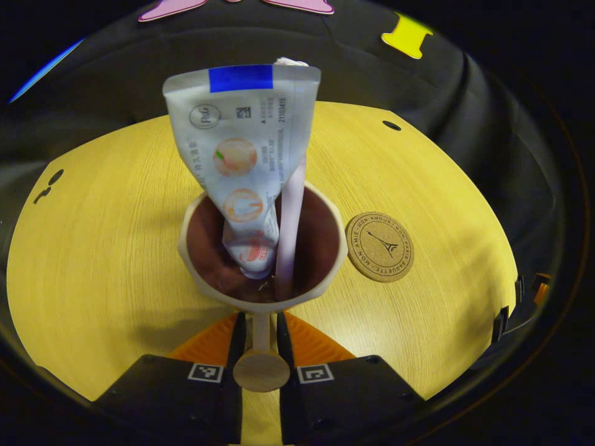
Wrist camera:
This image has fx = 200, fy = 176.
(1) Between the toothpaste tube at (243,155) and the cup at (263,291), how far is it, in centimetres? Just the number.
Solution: 12
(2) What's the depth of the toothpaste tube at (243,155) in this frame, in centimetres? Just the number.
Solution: 6
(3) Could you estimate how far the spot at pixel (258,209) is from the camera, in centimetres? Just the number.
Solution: 8
